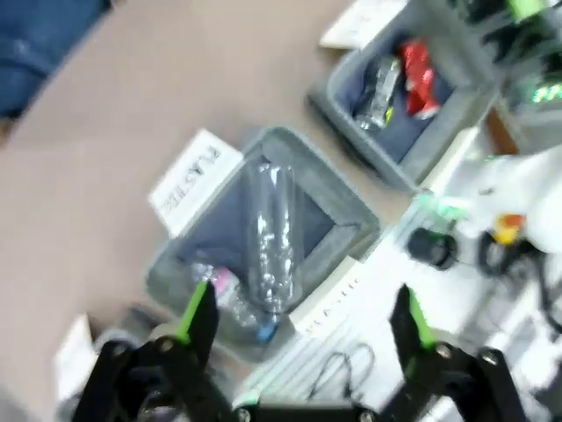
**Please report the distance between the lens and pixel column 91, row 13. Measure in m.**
About 0.404m

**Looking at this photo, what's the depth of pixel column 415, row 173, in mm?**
About 492mm

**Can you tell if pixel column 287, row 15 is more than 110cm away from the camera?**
No

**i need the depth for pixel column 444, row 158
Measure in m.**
About 0.448m

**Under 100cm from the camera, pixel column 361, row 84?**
Yes

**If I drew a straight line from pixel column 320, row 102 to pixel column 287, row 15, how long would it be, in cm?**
About 17.5cm

